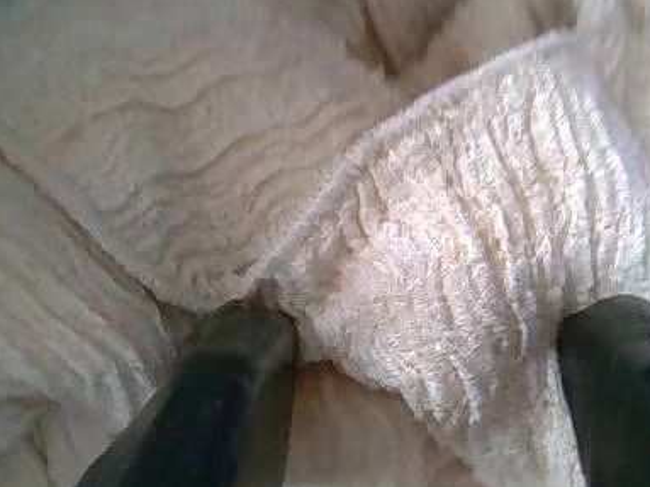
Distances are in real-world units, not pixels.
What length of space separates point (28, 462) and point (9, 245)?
35 millimetres

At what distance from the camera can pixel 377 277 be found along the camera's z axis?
8.9 cm

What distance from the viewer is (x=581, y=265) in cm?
8.8

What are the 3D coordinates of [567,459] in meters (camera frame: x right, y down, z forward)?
(0.035, 0.031, 0.093)

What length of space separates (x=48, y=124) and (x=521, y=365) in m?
0.071

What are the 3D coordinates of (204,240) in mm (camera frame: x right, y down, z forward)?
(-17, 0, 96)

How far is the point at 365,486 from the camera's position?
99mm

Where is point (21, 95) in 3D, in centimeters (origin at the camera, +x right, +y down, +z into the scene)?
(-4.1, -2.0, 9.6)

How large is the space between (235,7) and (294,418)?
0.198 ft

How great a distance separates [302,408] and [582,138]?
0.173 feet

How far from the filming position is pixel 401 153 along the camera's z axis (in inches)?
3.45

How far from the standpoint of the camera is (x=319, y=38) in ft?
0.346

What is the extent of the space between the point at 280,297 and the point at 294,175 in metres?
0.019

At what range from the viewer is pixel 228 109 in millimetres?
96

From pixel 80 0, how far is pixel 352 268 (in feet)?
0.180

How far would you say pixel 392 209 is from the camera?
0.088 m

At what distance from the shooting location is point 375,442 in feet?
0.325

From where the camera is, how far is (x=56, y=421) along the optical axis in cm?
10.3
